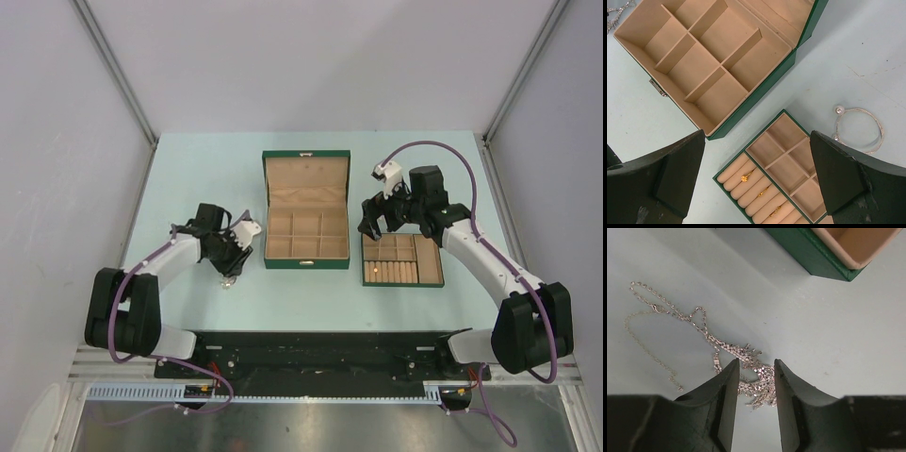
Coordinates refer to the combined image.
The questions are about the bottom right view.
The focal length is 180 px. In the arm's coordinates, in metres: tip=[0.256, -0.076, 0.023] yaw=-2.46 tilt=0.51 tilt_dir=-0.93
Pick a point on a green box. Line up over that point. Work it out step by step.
Green box: at (812, 255)
Spot straight below the gripper: (755, 355)
Gap right in the image: about 0.031 m
Gap up in the image: about 0.078 m
Image right, in the arm's axes = (cos(yaw), sin(yaw)) = (cos(-2.46), sin(-2.46)) = (-0.777, -0.630)
Image up, in the arm's axes = (-sin(yaw), cos(yaw)) = (0.630, -0.777)
Move = gap right * image right + gap up * image up = 0.031 * (-0.777, -0.630) + 0.078 * (0.630, -0.777) = (0.025, -0.080) m
New position = tip + move = (0.256, -0.076) + (0.025, -0.080) = (0.281, -0.156) m
Distance to move = sqrt(0.025^2 + (-0.080)^2) = 0.084 m
Lined up to begin with (within 0.02 m)? 0.084 >= 0.02, so no
